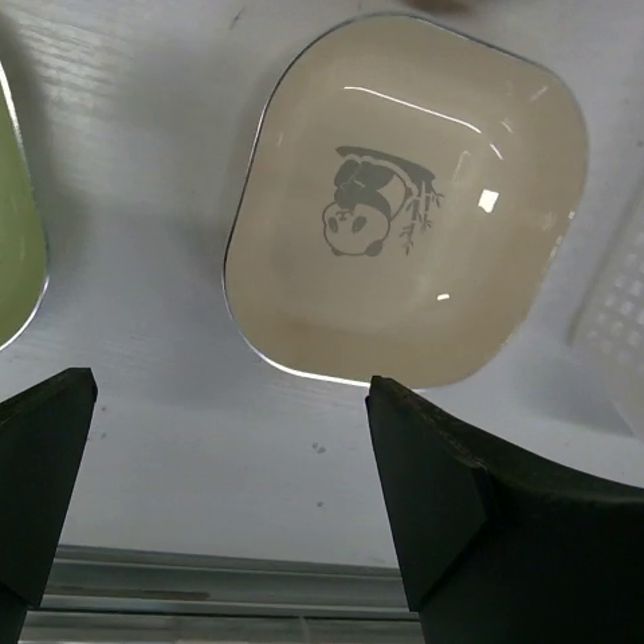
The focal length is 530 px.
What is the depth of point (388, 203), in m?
0.244
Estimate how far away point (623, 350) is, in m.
0.290
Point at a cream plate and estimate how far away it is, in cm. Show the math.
Position in the image: (413, 187)
Opposite edges: (333, 377), (469, 39)
Span in the image = √((469 − 333)² + (377 − 39)²) = 364 px
Physical span ≈ 16.6 cm
Depth = focal length × physical span ÷ span in the image = 530 × 16.6 ÷ 364 = 24.2 cm
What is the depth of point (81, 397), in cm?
14.4
